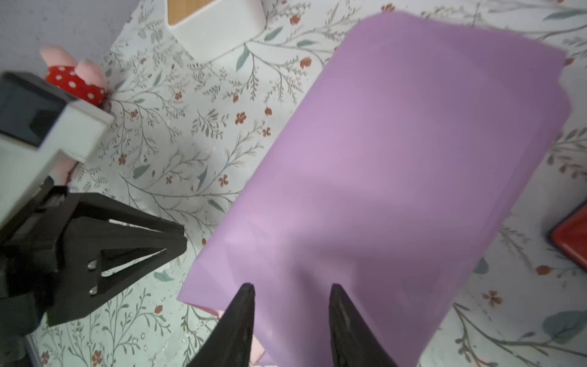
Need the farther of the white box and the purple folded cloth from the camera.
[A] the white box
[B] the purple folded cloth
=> [A]
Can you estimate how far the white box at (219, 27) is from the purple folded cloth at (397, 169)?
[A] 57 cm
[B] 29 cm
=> [B]
